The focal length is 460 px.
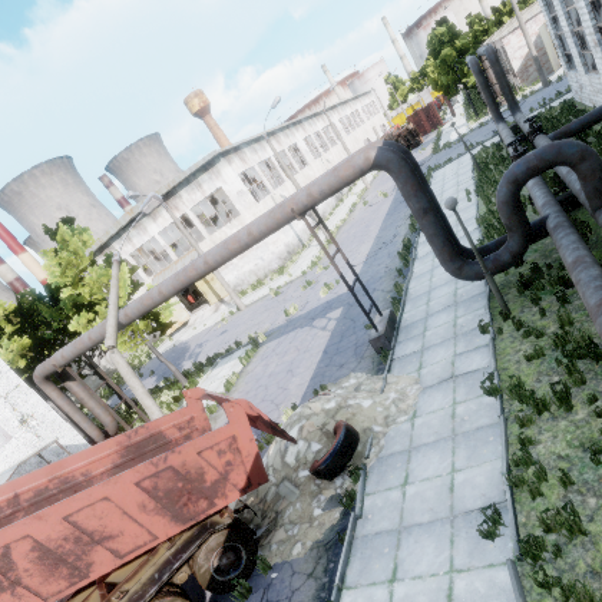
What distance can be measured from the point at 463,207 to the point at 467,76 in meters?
27.7

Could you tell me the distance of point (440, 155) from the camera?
133 ft

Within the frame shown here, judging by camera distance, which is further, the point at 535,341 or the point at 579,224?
the point at 579,224

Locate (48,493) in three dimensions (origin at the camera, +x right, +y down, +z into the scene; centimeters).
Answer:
(-538, 417, 993)

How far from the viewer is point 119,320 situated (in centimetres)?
1680

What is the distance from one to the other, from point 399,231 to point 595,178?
51.9ft

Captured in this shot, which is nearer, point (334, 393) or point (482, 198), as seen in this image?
point (334, 393)

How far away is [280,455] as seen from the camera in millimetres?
11109

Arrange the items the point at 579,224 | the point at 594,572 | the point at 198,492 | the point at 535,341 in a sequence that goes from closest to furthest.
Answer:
the point at 594,572 → the point at 198,492 → the point at 535,341 → the point at 579,224

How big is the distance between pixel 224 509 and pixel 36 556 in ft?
10.3

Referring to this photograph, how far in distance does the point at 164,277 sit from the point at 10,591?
119 feet

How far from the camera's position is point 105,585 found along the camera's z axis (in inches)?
344

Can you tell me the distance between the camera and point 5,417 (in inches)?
697

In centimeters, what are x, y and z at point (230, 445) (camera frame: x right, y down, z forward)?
(-135, 282, 881)

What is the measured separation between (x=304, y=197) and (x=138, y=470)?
806 centimetres

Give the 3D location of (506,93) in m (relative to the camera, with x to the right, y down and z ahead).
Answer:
(12.56, -12.43, 28.20)

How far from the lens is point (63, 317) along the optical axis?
2383 cm

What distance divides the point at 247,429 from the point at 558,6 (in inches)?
992

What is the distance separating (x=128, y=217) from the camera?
40.5m

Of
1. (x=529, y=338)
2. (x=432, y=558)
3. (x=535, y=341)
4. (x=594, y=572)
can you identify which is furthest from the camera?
(x=529, y=338)

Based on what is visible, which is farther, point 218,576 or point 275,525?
point 275,525

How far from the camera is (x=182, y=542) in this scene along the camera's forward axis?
879 cm

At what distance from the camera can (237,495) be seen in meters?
8.75
